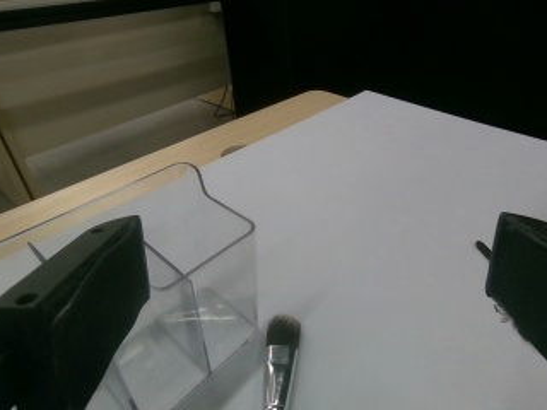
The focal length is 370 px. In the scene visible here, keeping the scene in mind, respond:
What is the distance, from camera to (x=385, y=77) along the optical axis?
1.10 metres

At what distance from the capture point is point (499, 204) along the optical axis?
338 millimetres

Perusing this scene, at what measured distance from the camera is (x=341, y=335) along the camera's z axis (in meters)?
0.23

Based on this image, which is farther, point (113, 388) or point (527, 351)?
point (527, 351)

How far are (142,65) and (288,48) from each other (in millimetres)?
574

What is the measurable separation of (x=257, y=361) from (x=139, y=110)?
1.49 metres

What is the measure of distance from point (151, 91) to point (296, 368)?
59.78 inches

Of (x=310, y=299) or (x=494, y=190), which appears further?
(x=494, y=190)

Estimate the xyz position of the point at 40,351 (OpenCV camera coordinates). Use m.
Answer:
(-0.035, 0.022, 0.057)

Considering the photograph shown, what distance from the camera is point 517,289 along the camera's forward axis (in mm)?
76

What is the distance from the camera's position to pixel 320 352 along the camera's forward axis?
22.3 centimetres

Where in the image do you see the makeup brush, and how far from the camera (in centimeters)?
[281, 359], 21.5 centimeters

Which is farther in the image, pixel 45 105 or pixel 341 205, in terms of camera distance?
pixel 45 105

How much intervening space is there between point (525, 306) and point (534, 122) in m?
0.97

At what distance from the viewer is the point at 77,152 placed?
161.8cm

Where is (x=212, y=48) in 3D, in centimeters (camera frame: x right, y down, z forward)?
(-27.3, -70.7, 167.9)

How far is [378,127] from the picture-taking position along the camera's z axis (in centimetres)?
47.5

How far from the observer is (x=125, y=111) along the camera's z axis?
4.867 ft
